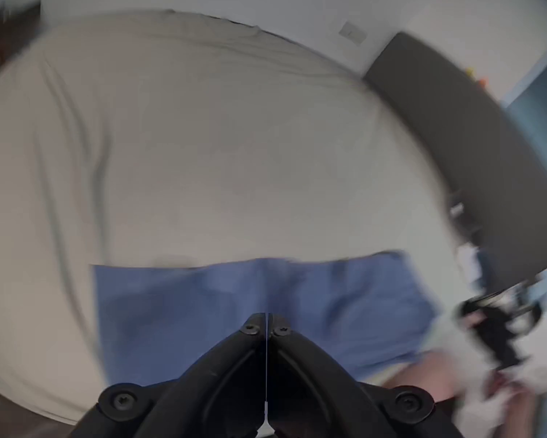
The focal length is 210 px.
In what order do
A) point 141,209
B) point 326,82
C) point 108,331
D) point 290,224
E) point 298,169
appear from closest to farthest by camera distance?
1. point 108,331
2. point 141,209
3. point 290,224
4. point 298,169
5. point 326,82

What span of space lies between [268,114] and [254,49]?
1.646ft

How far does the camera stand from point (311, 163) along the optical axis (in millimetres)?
408

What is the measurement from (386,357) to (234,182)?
38.1cm

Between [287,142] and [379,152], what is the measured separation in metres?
0.412

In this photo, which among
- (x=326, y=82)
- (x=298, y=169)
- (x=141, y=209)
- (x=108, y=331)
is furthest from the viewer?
(x=326, y=82)

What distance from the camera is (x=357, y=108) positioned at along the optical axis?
0.795m

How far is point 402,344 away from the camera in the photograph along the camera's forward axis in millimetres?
291

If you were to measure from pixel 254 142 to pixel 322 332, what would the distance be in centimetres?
32.9

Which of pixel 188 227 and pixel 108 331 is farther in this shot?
pixel 188 227

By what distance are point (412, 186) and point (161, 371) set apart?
83.6cm

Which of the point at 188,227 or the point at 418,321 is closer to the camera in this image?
the point at 188,227

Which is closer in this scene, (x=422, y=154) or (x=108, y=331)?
(x=108, y=331)

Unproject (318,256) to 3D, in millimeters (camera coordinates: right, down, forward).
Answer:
(68, 56, 303)

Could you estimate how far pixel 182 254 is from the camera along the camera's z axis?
0.219 metres

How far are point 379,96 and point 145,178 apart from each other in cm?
136.8

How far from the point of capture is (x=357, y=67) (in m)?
1.096

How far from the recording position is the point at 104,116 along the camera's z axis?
0.243 meters

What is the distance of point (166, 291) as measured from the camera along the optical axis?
7.58 inches

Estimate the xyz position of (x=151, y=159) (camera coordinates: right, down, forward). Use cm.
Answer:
(-17.2, -8.6, 25.4)

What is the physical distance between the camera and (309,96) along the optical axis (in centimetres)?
59.5

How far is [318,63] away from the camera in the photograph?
986 millimetres

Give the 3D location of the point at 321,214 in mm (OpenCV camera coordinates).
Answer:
(82, -8, 349)
